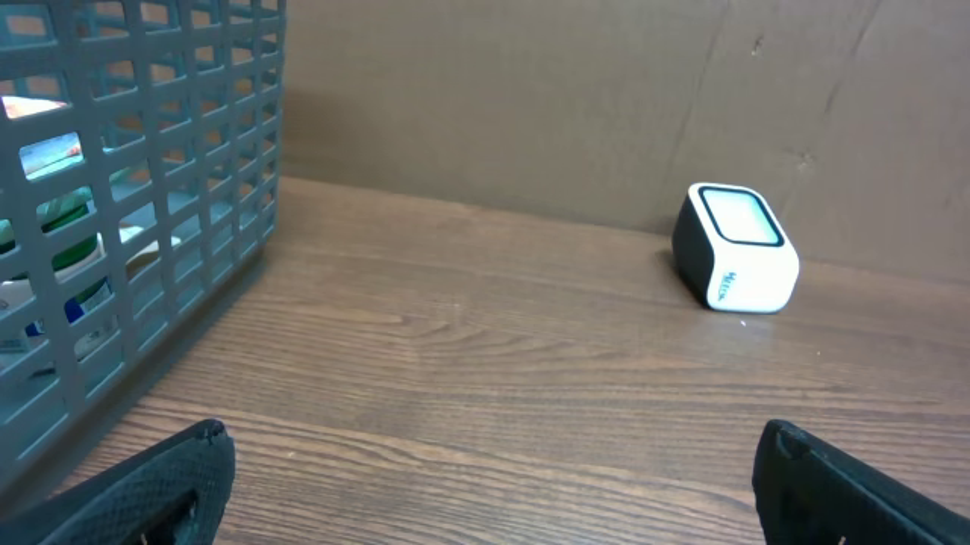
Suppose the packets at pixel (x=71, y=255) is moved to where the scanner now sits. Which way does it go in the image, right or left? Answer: right
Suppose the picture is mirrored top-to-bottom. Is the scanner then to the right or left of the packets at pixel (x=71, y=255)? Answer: right
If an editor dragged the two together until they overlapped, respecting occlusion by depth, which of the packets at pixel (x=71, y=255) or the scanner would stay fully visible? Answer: the packets
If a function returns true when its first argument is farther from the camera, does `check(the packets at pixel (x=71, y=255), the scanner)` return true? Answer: no
